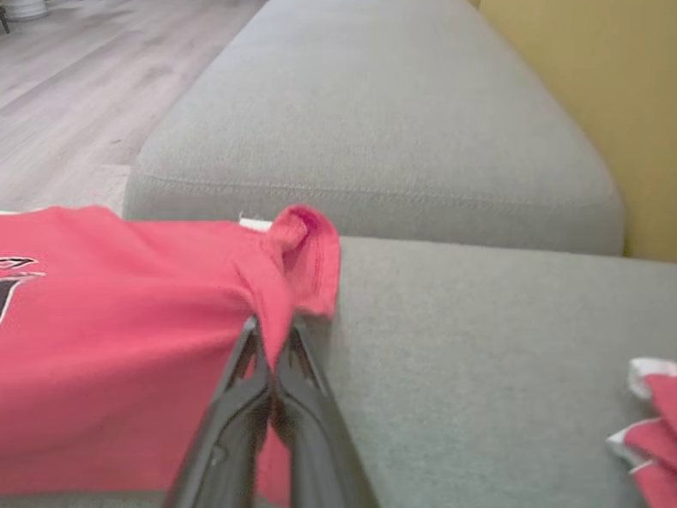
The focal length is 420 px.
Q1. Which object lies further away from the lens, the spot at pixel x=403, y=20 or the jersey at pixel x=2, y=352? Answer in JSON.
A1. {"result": "spot at pixel x=403, y=20"}

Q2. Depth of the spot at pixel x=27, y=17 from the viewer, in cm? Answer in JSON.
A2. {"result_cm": 244.4}

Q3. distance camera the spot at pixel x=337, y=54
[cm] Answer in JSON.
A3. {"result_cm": 67.4}

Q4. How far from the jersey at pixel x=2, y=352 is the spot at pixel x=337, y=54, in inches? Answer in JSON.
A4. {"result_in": 25.1}

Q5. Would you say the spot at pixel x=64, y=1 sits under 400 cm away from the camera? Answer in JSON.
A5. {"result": true}

